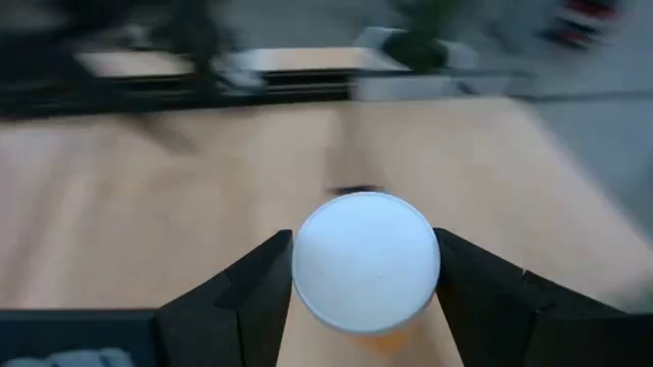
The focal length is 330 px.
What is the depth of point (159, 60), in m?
0.574
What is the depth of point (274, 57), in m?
0.630
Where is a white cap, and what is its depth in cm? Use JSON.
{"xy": [365, 251], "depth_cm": 10.0}
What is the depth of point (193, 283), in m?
0.345
